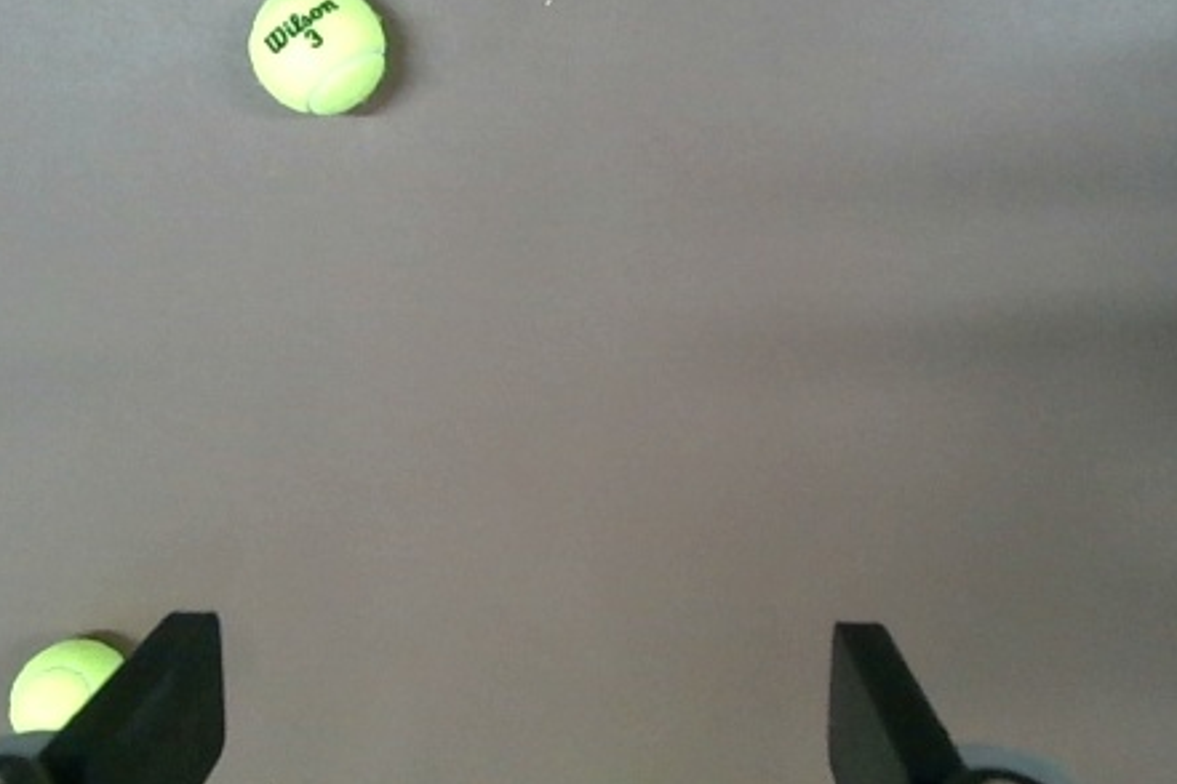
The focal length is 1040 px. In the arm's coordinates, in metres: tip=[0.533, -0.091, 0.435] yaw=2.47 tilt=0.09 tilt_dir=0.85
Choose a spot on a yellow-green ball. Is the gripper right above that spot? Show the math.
Yellow-green ball: pixel (313, 44)
Where the gripper would land: (578, 263)
Gap right in the picture ≈ -0.129 m
Gap up in the picture ≈ 0.124 m
Picture right, in the arm's axes = (cos(yaw), sin(yaw)) = (cos(2.47), sin(2.47)) = (-0.783, 0.622)
Picture up, in the arm's axes = (-sin(yaw), cos(yaw)) = (-0.622, -0.783)
Move = gap right · picture right + gap up · picture up = -0.129 · (-0.783, 0.622) + 0.124 · (-0.622, -0.783) = (0.024, -0.177) m
New position = tip + move = (0.533, -0.091) + (0.024, -0.177) = (0.557, -0.268) m
Distance to move = √(0.024² + (-0.177)²) = 0.179 m
Lined up (within 0.02 m)? 0.179 ≥ 0.02, so no
